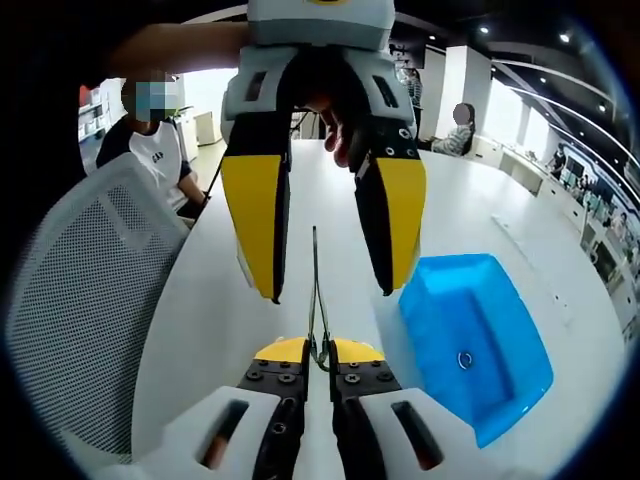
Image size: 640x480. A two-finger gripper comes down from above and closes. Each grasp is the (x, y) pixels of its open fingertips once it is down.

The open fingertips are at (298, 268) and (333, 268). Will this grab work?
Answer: Yes

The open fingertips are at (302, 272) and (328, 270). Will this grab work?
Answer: Yes

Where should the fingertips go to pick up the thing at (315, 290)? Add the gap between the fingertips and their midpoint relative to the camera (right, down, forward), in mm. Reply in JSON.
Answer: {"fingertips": [[303, 266], [327, 267]], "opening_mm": 26, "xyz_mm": [-7, 25, 227]}

